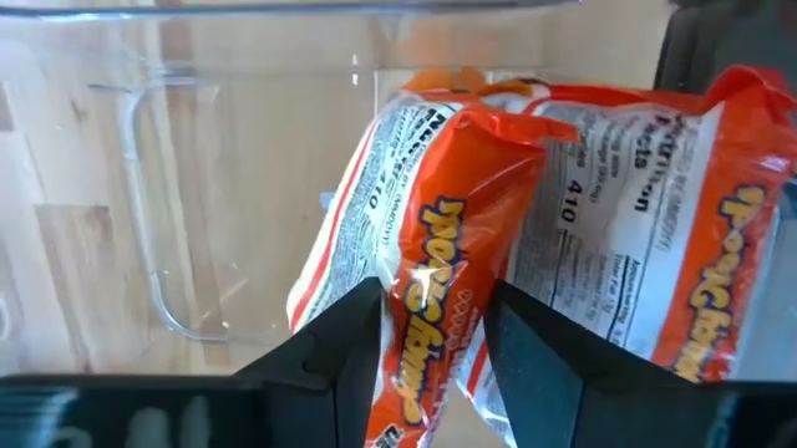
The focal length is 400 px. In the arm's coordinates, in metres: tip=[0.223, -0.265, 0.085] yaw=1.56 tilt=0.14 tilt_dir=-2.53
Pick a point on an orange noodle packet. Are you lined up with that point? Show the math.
Orange noodle packet: at (429, 269)
Going straight down, the gripper lands at: (438, 297)
Offset right in the picture ≈ -0.003 m
Offset up in the picture ≈ 0.014 m
Picture right, in the arm's axes = (cos(yaw), sin(yaw)) = (cos(1.56), sin(1.56)) = (0.011, 1.000)
Picture up, in the arm's axes = (-sin(yaw), cos(yaw)) = (-1.000, 0.011)
Move = offset right × picture right + offset up × picture up = -0.003 × (0.011, 1.000) + 0.014 × (-1.000, 0.011) = (-0.014, -0.003) m
Goal = tip + move = (0.223, -0.265) + (-0.014, -0.003) = (0.209, -0.268) m
Distance to move = √((-0.014)² + (-0.003)²) = 0.014 m
Lined up (within 0.02 m)? 0.014 < 0.02, so yes
